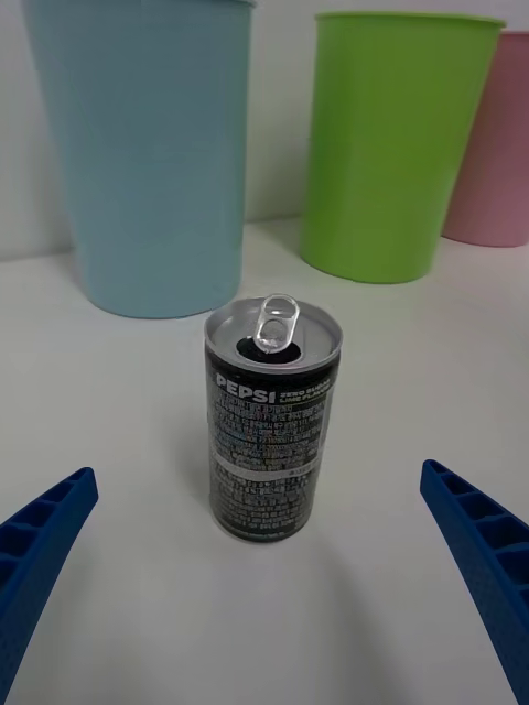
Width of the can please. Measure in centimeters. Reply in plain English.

Best guess: 4.9 cm.

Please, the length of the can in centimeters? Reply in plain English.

around 10.9 cm

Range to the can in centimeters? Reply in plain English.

About 15.5 cm.

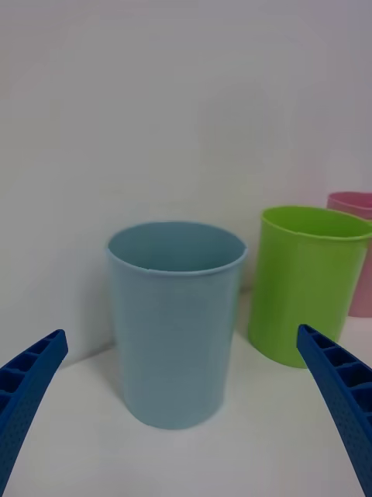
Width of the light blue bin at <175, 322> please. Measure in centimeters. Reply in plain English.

Best guess: 13.9 cm.

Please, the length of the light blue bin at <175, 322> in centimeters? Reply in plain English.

around 26.6 cm

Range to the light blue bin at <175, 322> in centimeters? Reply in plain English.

About 31.1 cm.

